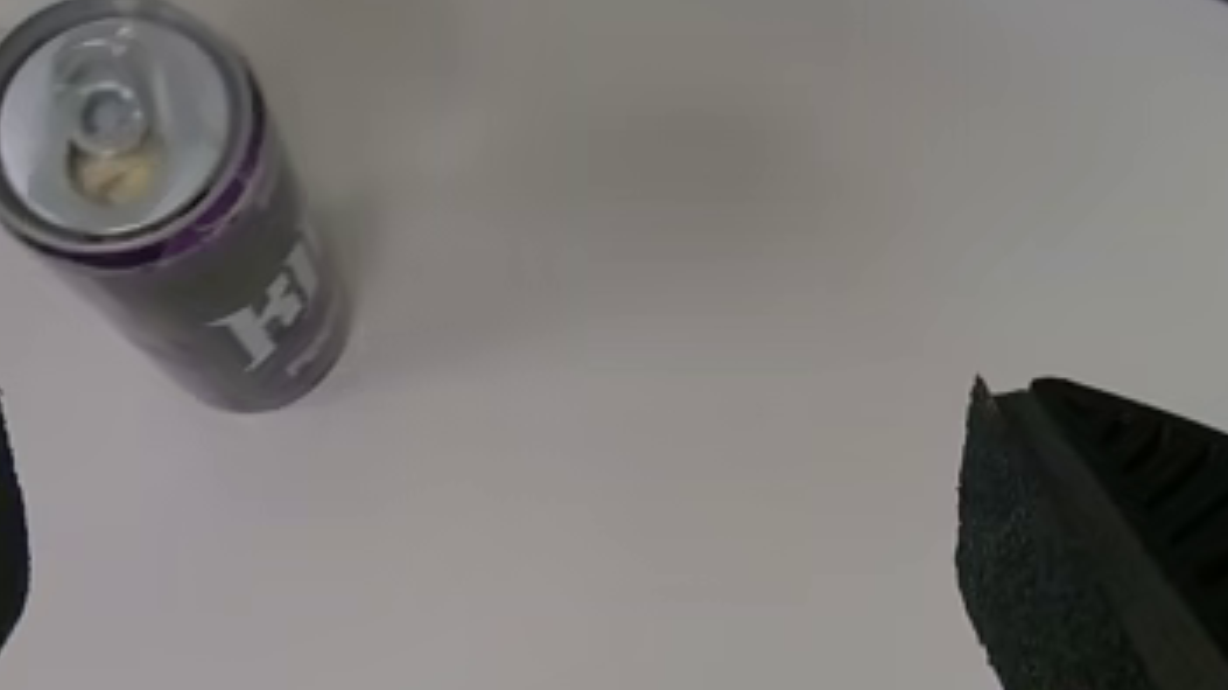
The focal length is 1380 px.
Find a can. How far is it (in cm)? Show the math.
Location: (124, 145)
Endpoints: (89, 292), (261, 99)
Size in the image = √((261 − 89)² + (292 − 99)²) = 259 px
Physical size ≈ 5.1 cm
Distance from the camera = focal length × physical size / size in the image = 1380 × 5.1 / 259 = 27.2 cm
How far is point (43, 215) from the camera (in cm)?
25.9
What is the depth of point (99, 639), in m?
0.384
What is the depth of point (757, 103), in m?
0.437
